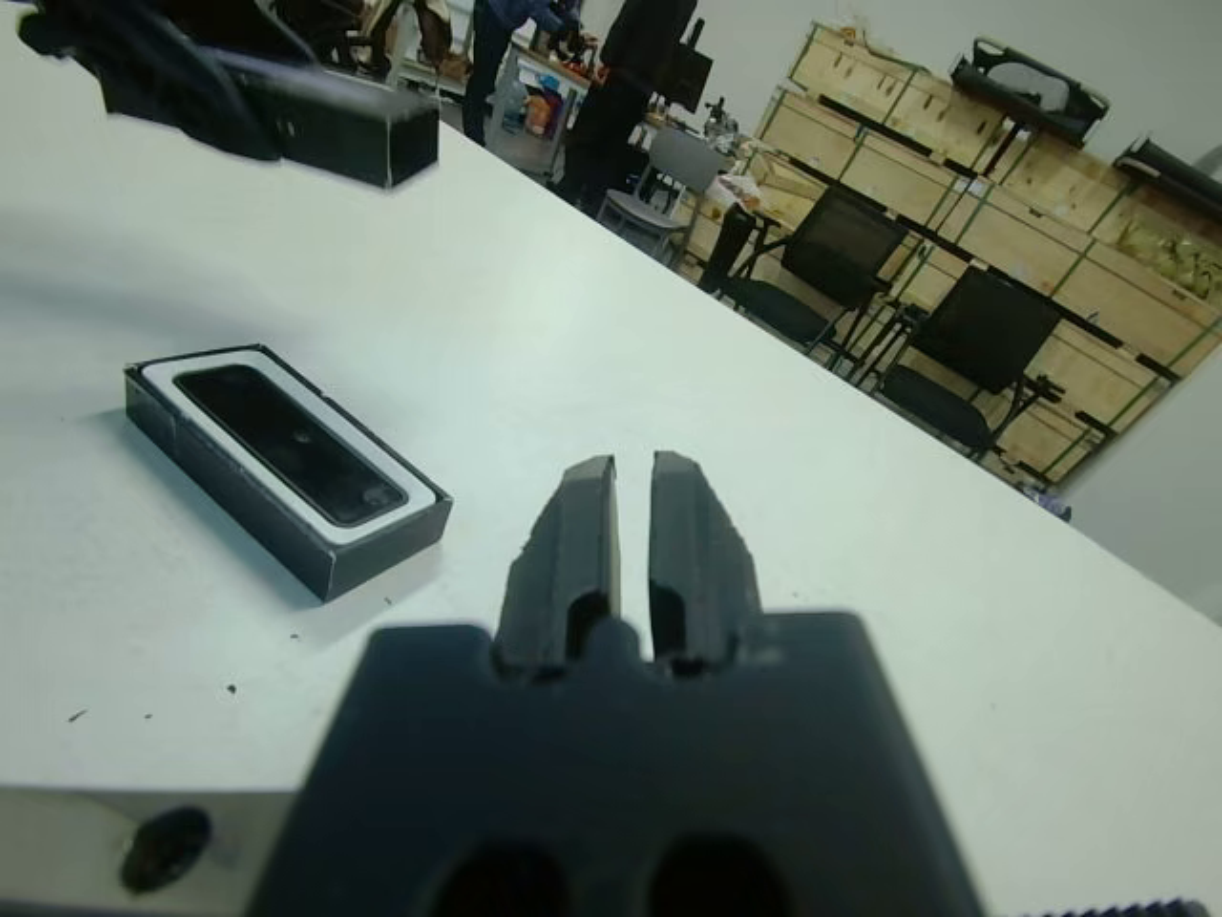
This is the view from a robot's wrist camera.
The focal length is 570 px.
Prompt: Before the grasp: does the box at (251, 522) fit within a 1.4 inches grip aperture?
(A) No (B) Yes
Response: (A) No

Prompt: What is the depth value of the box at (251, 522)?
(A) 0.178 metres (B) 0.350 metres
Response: (A) 0.178 metres

